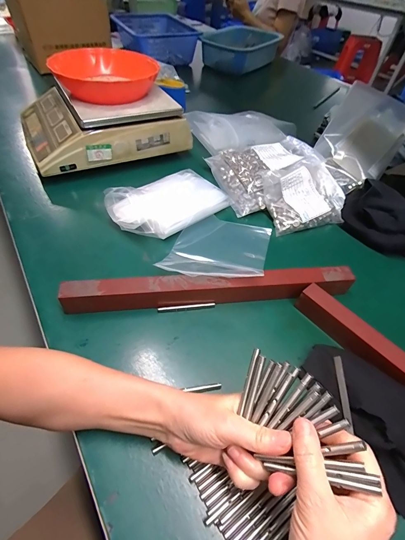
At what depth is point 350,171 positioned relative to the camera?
1.890 ft

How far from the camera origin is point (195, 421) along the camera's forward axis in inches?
9.10

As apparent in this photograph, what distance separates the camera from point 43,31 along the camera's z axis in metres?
0.81

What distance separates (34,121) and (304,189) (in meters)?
0.60

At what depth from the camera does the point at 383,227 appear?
47.0 cm

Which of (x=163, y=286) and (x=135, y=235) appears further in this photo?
(x=135, y=235)

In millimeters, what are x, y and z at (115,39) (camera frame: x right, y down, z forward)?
(-386, -1025, 1246)

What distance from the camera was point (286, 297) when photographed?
0.41m

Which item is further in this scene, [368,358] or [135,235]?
[135,235]

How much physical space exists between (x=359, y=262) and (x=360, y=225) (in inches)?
2.91

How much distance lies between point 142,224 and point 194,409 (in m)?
0.30

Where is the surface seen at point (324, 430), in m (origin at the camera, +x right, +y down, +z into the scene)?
(0.092, 0.121, 0.210)

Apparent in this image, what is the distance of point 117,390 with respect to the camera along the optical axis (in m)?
0.26

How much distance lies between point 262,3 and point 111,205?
5.104ft

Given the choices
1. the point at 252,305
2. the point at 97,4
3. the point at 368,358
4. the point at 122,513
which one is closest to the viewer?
the point at 122,513

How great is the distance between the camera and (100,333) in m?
0.36

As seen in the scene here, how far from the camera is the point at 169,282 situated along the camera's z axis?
1.216 feet

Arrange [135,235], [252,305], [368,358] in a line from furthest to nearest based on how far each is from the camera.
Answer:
[135,235] > [252,305] > [368,358]

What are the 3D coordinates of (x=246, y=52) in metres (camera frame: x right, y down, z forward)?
(0.153, -0.750, 0.965)

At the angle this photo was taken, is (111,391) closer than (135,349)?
Yes

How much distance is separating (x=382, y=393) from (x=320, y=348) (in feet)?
0.25

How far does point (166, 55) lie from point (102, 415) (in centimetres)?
121.3

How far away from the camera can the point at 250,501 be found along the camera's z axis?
0.25 metres
